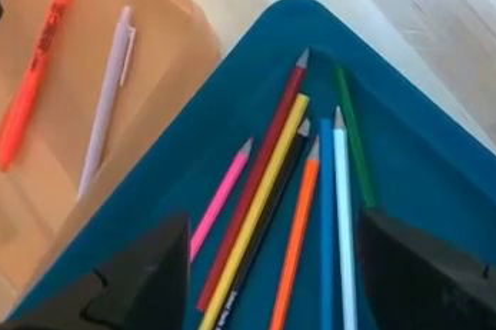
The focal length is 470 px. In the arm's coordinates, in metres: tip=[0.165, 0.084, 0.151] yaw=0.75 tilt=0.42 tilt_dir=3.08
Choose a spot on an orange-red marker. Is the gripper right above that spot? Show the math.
Orange-red marker: at (32, 69)
Spot straight below the gripper: (329, 163)
Error right in the image ≈ -0.202 m
Error up in the image ≈ 0.059 m
Image right, in the arm's axes = (cos(yaw), sin(yaw)) = (cos(0.75), sin(0.75)) = (0.732, 0.682)
Image up, in the arm's axes = (-sin(yaw), cos(yaw)) = (-0.682, 0.732)
Move = error right * image right + error up * image up = -0.202 * (0.732, 0.682) + 0.059 * (-0.682, 0.732) = (-0.188, -0.095) m
Goal = tip + move = (0.165, 0.084) + (-0.188, -0.095) = (-0.023, -0.011) m
Length of the move = sqrt((-0.188)^2 + (-0.095)^2) = 0.211 m
Lined up (within 0.02 m)? 0.211 >= 0.02, so no
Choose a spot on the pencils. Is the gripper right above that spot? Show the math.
Pencils: at (296, 232)
Spot straight below the gripper: (329, 163)
Error right in the image ≈ -0.018 m
Error up in the image ≈ -0.040 m
Image right, in the arm's axes = (cos(yaw), sin(yaw)) = (cos(0.75), sin(0.75)) = (0.732, 0.682)
Image up, in the arm's axes = (-sin(yaw), cos(yaw)) = (-0.682, 0.732)
Move = error right * image right + error up * image up = -0.018 * (0.732, 0.682) + (-0.040) * (-0.682, 0.732) = (0.014, -0.042) m
Goal = tip + move = (0.165, 0.084) + (0.014, -0.042) = (0.179, 0.042) m
Length of the move = sqrt(0.014^2 + (-0.042)^2) = 0.044 m
Lined up (within 0.02 m)? 0.044 >= 0.02, so no
